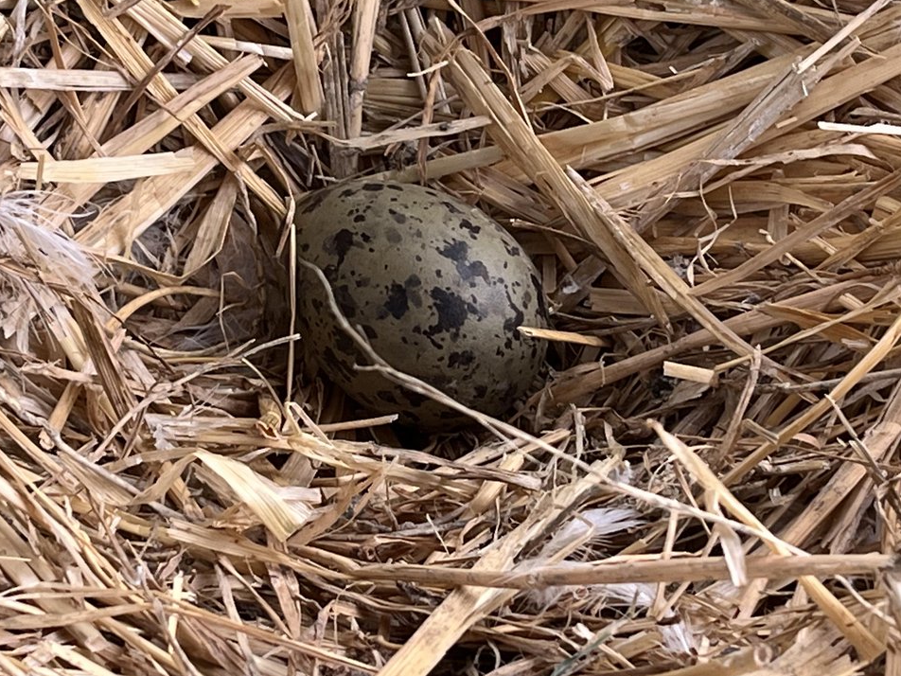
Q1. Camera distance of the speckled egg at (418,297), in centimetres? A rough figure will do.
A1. The depth is 32 centimetres.

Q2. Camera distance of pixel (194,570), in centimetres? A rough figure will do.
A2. The depth is 29 centimetres.

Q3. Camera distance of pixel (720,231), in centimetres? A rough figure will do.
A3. The depth is 34 centimetres.

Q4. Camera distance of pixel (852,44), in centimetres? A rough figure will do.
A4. The depth is 33 centimetres.

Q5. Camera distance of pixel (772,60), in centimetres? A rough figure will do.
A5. The depth is 34 centimetres.

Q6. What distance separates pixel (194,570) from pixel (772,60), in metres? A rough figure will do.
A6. I'd say 0.16 metres.

